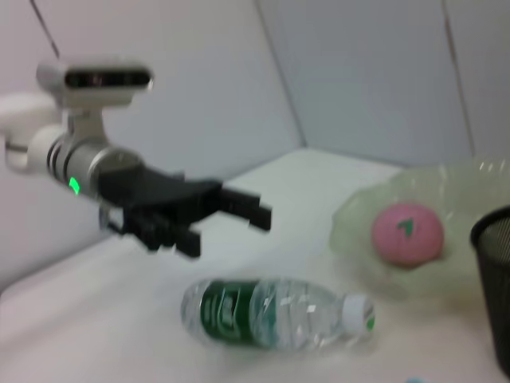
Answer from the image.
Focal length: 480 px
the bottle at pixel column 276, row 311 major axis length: 17.8 cm
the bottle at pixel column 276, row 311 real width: 5.9 cm
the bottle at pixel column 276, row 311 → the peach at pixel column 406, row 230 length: 14.7 cm
